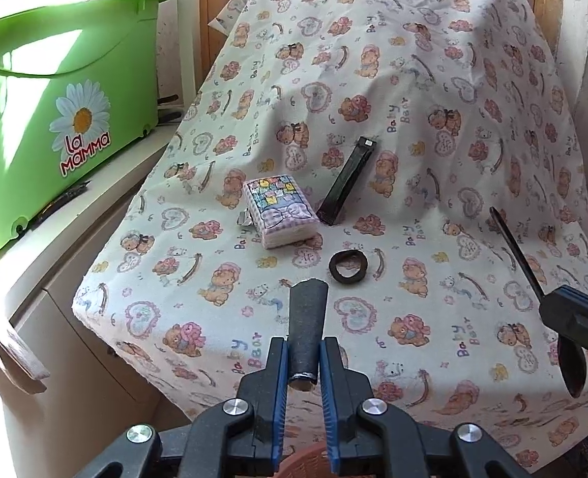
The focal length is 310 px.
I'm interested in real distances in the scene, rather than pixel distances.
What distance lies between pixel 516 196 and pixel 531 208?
0.036 m

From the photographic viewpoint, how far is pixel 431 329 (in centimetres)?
22.0

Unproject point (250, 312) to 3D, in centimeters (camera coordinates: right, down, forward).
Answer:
(-3.3, 5.6, 23.2)

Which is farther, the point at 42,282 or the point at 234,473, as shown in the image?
the point at 42,282

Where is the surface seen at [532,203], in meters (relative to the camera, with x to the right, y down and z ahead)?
(0.295, -0.051, 0.305)

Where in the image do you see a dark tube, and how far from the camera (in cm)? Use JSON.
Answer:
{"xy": [305, 329], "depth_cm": 12.3}

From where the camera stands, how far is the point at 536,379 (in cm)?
17.3

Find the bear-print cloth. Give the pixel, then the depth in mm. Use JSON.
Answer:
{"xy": [404, 94], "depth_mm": 291}

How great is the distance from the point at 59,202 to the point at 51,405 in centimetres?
25.5

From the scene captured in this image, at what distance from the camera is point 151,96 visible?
470mm

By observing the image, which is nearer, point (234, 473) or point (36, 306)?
point (234, 473)

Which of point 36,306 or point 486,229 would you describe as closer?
point 36,306

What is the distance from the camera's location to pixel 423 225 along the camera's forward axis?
320 mm

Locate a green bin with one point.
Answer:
[32,129]

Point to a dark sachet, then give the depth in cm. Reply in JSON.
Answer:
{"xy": [342, 188], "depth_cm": 31.8}

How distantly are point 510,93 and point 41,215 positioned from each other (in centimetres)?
61.2

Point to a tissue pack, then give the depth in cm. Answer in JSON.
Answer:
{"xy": [282, 216], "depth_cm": 28.1}

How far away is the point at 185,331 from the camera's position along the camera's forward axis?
21.3 centimetres

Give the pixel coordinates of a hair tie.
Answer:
(349,267)

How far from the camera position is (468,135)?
0.292 m

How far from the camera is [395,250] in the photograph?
29.4 cm

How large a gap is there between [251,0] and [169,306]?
44.8cm

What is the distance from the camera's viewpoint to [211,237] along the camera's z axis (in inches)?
12.03
